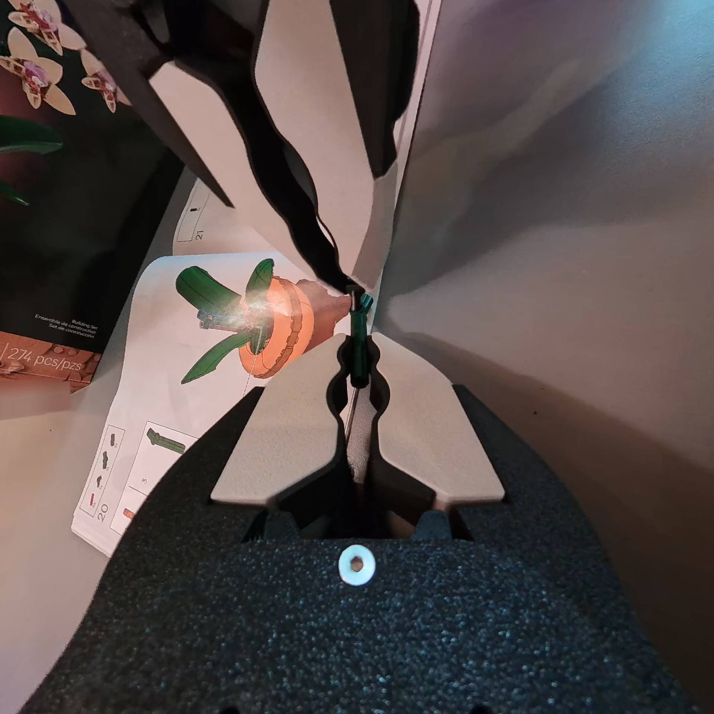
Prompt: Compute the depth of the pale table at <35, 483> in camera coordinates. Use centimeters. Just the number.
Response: 22.3

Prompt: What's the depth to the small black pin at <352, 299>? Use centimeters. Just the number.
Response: 14.0

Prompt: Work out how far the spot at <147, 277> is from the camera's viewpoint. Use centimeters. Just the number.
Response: 21.1

